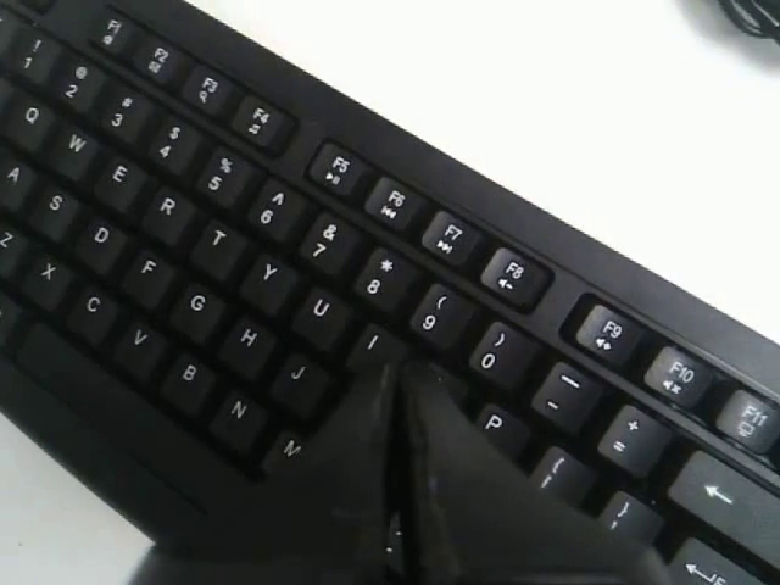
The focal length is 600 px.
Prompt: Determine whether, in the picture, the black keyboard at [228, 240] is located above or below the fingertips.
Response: above

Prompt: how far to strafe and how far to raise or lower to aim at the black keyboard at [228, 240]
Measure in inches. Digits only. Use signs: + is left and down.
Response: +1.9, -0.8

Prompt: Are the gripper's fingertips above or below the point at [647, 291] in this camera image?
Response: below

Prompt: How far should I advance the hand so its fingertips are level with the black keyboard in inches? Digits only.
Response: 2.7

